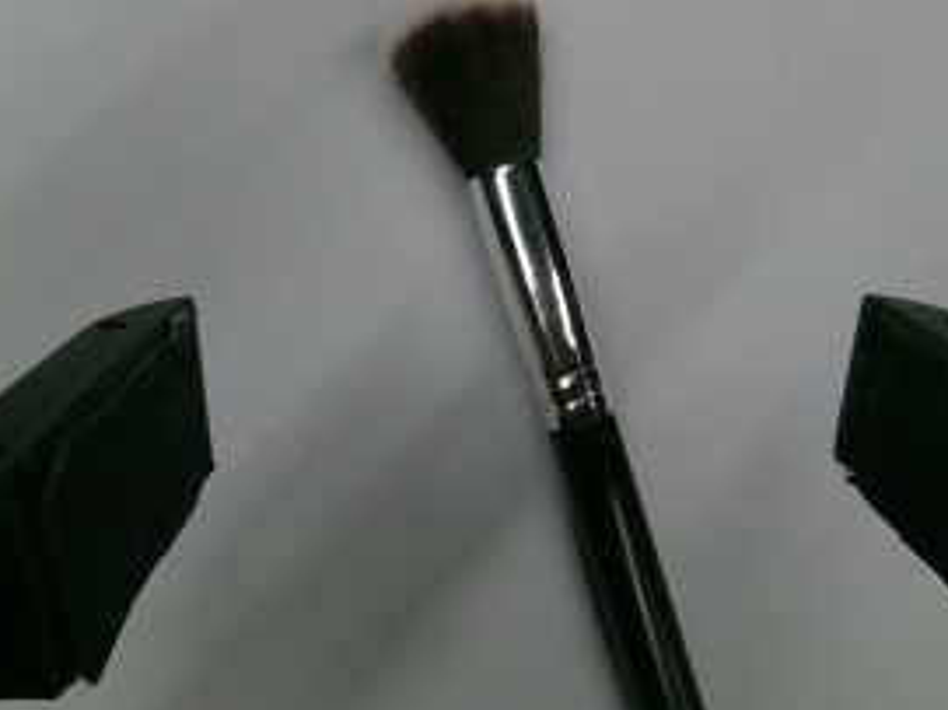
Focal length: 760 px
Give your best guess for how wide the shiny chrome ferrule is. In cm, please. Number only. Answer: 1.2
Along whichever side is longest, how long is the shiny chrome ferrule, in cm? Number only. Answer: 4.6
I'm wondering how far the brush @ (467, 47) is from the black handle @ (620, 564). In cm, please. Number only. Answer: 9.2
